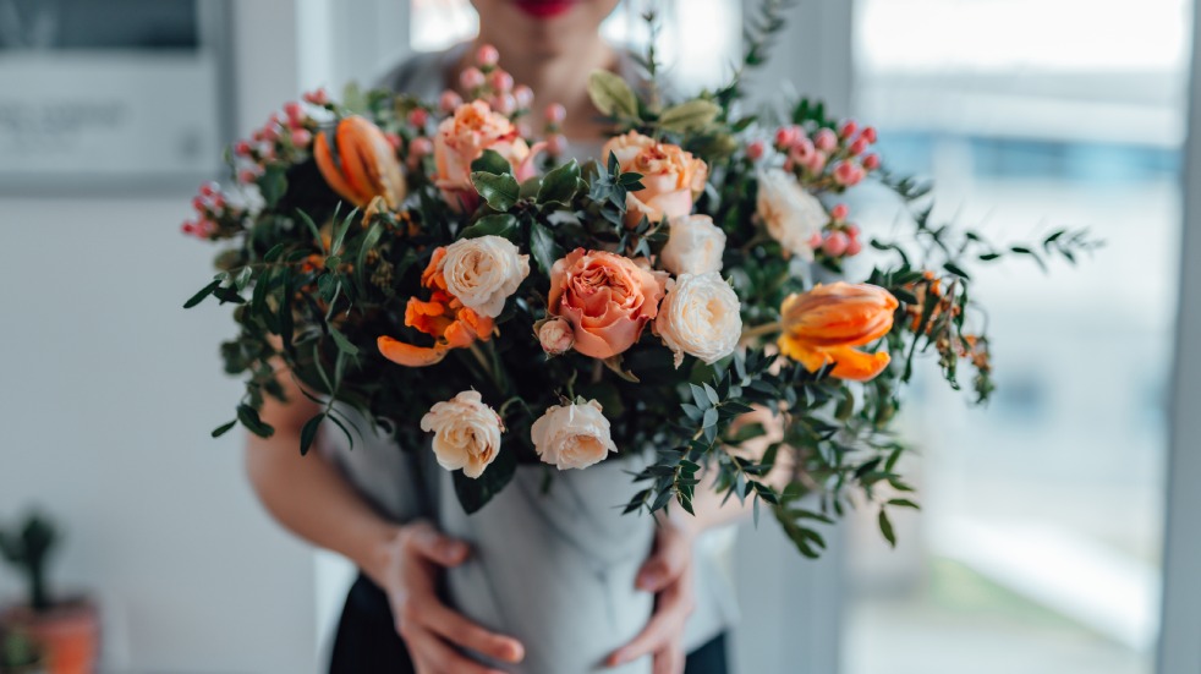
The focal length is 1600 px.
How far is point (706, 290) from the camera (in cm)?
90.1
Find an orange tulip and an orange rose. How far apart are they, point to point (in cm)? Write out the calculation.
Orange tulip: pixel (437, 323), depth ≈ 94.4 cm
Orange rose: pixel (604, 300), depth ≈ 89.5 cm
Difference across the image ≈ 10.0 cm
Depth difference = 94.4 - 89.5 = 4.9 cm
Straight-line distance = sqrt(difference across the image^2 + depth difference^2) = sqrt(10.0^2 + 4.9^2) = 11.1 cm
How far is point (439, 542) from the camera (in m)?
1.091
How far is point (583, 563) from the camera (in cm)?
106.1
